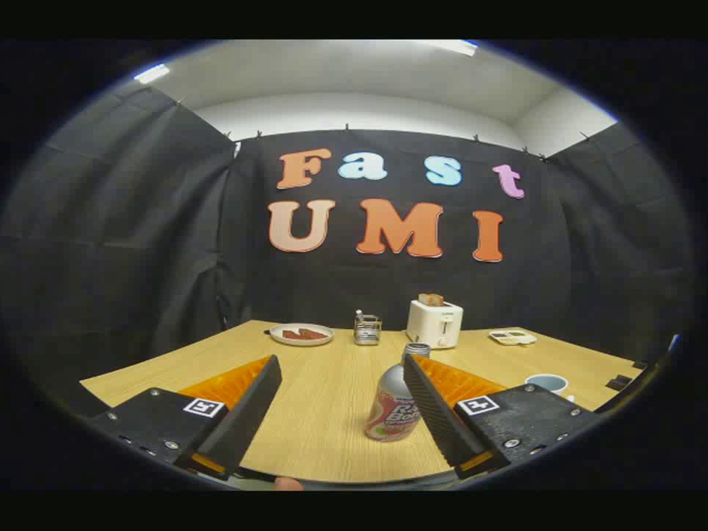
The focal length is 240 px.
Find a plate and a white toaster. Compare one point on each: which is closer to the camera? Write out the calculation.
Plate: pixel (290, 327), depth ≈ 81.7 cm
White toaster: pixel (435, 321), depth ≈ 59.2 cm
Depths: 59.2 < 81.7
Closer: white toaster
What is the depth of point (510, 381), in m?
0.353
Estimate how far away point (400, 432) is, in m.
0.216
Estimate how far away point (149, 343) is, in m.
0.680
